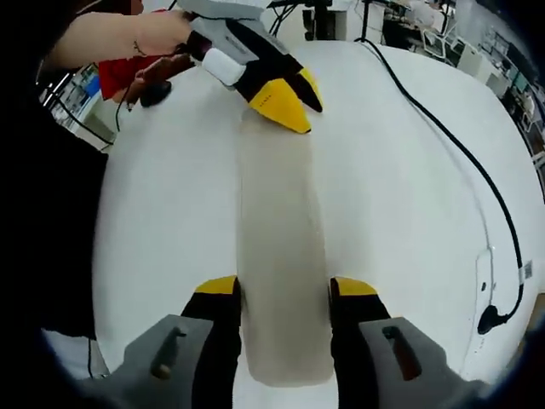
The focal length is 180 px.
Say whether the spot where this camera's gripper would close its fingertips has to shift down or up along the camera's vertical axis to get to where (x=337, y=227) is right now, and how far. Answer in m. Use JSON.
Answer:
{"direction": "up", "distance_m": 0.034}

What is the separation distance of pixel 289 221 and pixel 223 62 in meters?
0.130

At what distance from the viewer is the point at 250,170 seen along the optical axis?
6.17 inches

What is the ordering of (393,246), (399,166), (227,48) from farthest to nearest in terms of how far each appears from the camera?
(399,166), (393,246), (227,48)

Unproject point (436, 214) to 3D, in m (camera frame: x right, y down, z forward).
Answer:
(0.145, 0.014, 0.123)

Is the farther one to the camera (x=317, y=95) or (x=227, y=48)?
(x=317, y=95)

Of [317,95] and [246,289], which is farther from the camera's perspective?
[317,95]

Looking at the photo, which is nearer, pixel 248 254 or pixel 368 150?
pixel 248 254

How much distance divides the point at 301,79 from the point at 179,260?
0.691 feet

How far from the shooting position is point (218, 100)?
218 mm

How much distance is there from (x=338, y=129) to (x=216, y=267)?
6.77 inches

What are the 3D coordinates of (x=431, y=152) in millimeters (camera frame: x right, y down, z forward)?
(166, -51, 145)

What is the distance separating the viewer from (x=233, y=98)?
21.3 cm

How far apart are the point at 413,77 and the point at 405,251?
305 mm

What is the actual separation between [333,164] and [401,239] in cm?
8.8

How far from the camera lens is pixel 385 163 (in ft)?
0.487

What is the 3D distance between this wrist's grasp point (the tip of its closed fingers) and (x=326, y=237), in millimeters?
35

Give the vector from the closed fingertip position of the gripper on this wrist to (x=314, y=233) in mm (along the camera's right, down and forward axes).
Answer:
(12, -30, 1)

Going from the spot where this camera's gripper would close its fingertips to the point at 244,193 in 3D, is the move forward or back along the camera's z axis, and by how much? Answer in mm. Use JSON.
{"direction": "forward", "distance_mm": 23}

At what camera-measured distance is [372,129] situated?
165 millimetres

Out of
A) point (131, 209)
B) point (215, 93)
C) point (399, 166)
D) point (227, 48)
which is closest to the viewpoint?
point (227, 48)

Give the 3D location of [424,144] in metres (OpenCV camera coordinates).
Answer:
(0.161, -0.062, 0.150)

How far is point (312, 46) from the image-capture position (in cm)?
26.0

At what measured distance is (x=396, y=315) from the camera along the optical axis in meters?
0.100

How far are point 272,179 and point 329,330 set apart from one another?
0.122 metres

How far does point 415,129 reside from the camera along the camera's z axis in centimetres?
15.8

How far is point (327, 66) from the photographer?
22.0 cm
